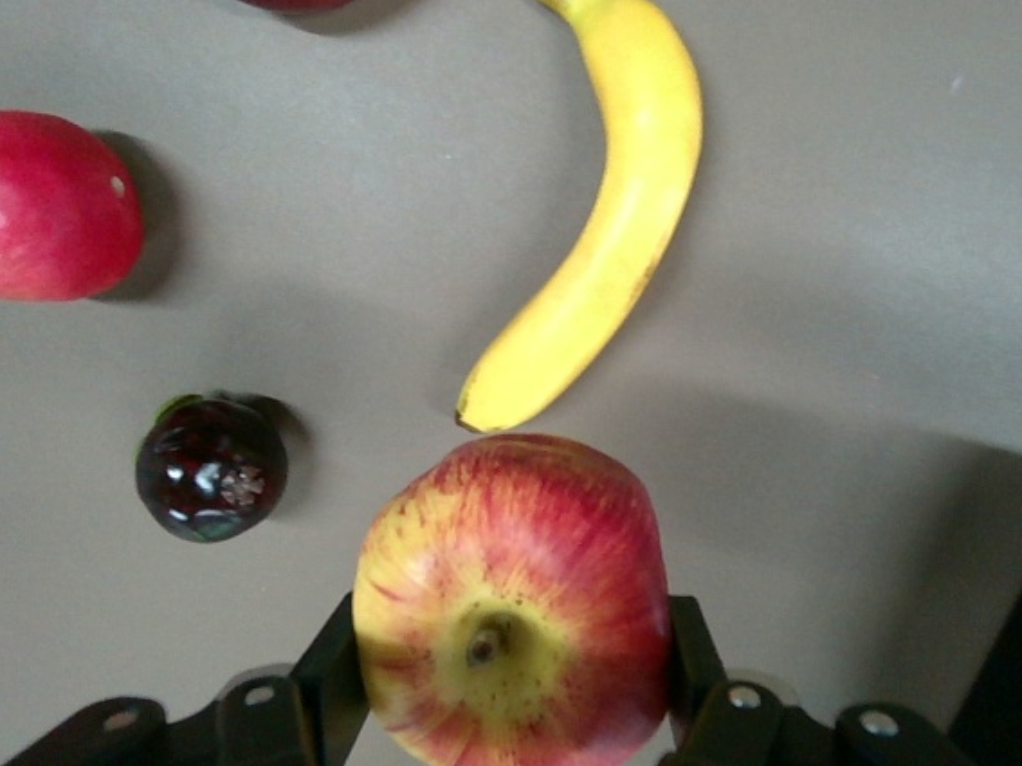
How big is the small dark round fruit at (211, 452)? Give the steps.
True span ≈ 6.3 cm
Opposite edges: (211, 395), (211, 543)
Apparent span = 543 - 395 = 148 px
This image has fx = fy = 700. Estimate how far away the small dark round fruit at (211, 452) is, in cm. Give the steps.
Distance from the camera = focal length · true span / apparent span = 700 · 6.3 / 148 = 29.8 cm
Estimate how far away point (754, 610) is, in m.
0.342
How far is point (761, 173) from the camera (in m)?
0.293
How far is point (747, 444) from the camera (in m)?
0.322
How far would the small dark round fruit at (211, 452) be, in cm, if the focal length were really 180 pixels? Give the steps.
Distance from the camera = focal length · true span / apparent span = 180 · 6.3 / 148 = 7.7 cm
